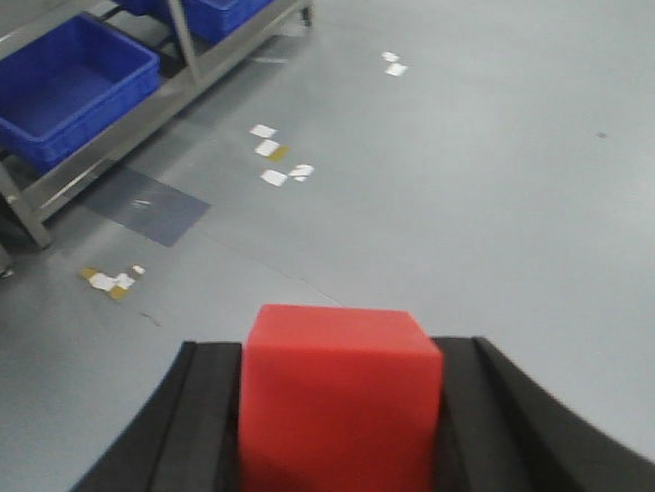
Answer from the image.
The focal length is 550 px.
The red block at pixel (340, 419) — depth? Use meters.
Approx. 0.10 m.
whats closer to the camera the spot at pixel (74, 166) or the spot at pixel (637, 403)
The spot at pixel (637, 403).
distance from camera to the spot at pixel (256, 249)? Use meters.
Approx. 1.41 m.
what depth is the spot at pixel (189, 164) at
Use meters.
Approx. 1.85 m.
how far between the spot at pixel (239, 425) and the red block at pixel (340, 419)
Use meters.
Approx. 0.02 m.
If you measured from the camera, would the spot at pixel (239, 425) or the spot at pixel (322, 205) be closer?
The spot at pixel (239, 425).
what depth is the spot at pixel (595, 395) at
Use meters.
Approx. 1.12 m.
